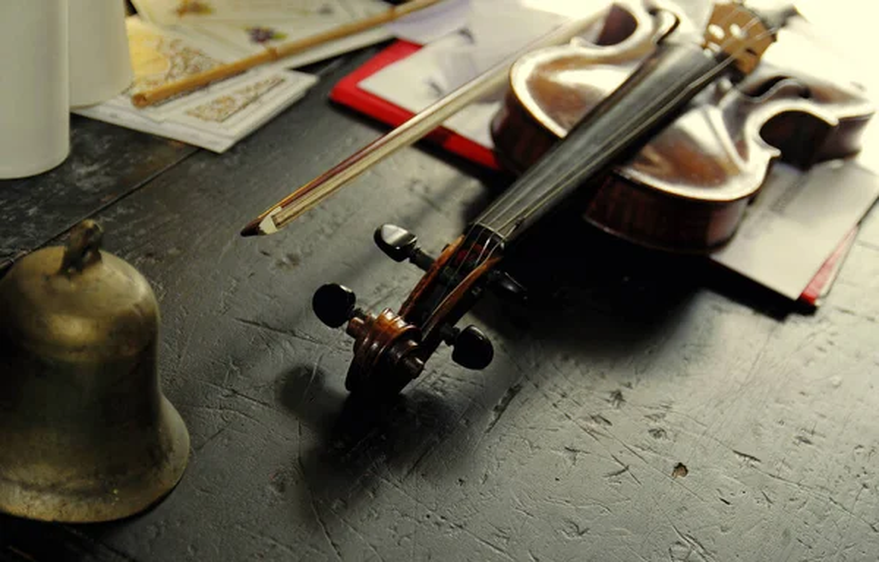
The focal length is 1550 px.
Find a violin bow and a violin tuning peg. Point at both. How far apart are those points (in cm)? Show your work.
Violin bow: pixel (403, 135), depth ≈ 120.8 cm
Violin tuning peg: pixel (400, 246), depth ≈ 109.7 cm
Difference in the image plane ≈ 8.9 cm
Depth difference = 120.8 − 109.7 = 11.1 cm
Distance = √(difference in the image plane² + depth difference²) = √(8.9² + 11.1²) = 14.2 cm
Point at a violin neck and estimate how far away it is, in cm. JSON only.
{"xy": [604, 136], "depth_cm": 123.2}
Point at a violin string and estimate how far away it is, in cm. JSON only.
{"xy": [624, 139], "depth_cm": 123.5}
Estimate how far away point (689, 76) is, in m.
1.344
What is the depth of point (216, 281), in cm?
115.7
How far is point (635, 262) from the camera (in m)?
1.279
